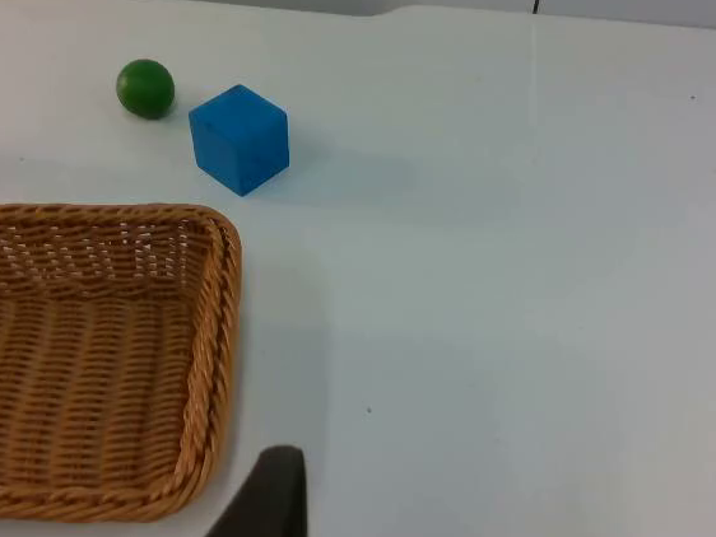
- How far away does the woven wicker basket located at (208, 346) sit from the point where this was shot (mm)? Return JSON.
- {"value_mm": 395}
- Tell me the distance from the viewpoint to the blue wooden cube located at (241, 136). Use mm. Return JSON.
- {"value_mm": 526}
- How far is the blue wooden cube located at (241, 136) to the point at (456, 247) (mm)? Return JSON.
- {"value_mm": 164}
- Measure the woven wicker basket located at (208, 346) to the point at (645, 306), straight line. Use mm. Return JSON.
- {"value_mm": 279}
- Can you tell how far the point at (565, 146) is from the camera (mm)? Return JSON.
- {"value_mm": 613}
